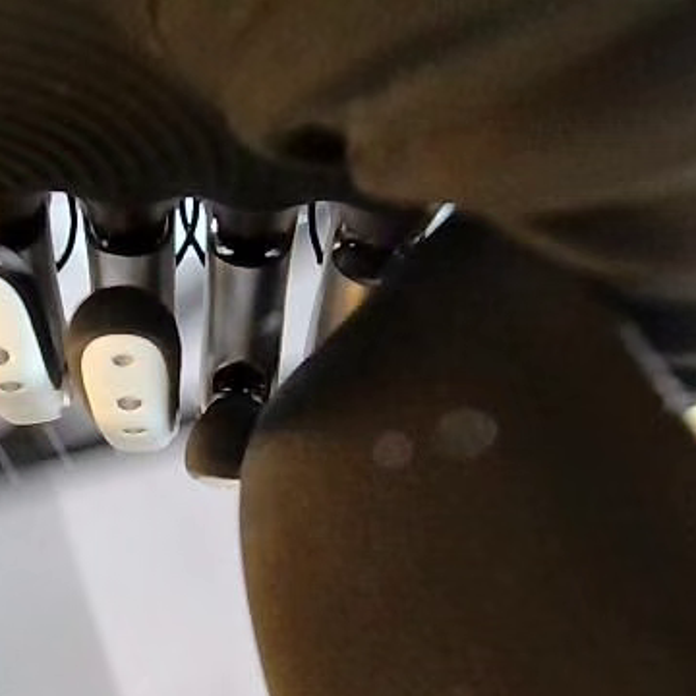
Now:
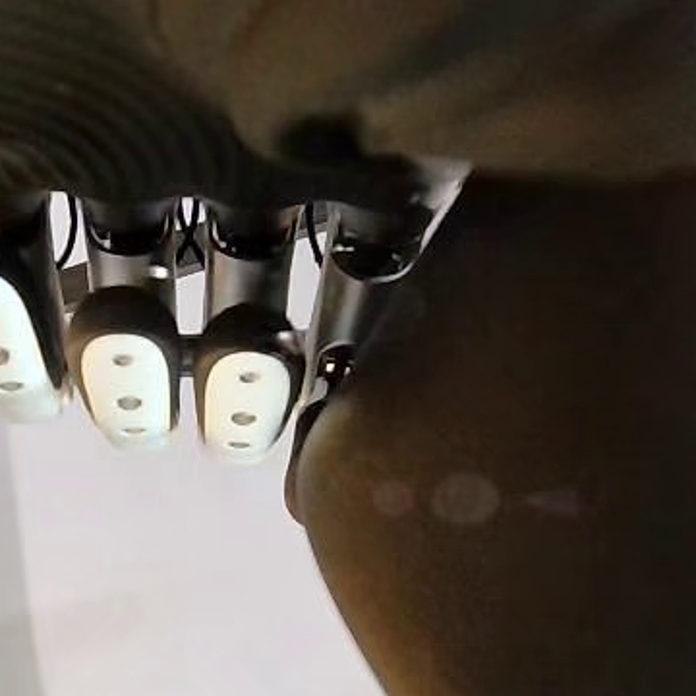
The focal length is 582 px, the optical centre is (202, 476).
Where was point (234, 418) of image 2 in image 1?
moved
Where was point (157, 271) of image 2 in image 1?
on the gripper
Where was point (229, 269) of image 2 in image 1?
on the gripper
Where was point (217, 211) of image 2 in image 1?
on the gripper
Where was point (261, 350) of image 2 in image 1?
moved
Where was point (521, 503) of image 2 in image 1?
on the gripper
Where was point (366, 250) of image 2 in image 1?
on the gripper
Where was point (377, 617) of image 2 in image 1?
on the gripper
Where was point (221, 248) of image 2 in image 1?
on the gripper
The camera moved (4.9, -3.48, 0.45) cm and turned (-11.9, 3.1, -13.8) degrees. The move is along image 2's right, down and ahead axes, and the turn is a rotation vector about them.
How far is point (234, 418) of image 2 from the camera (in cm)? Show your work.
Match in image 1: it moved, so can't triangulate
Depth by eye ≈ 10.6 cm
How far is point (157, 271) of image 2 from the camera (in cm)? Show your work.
Match in image 1: it moves with the camera, so can't triangulate
Depth by eye ≈ 9.6 cm
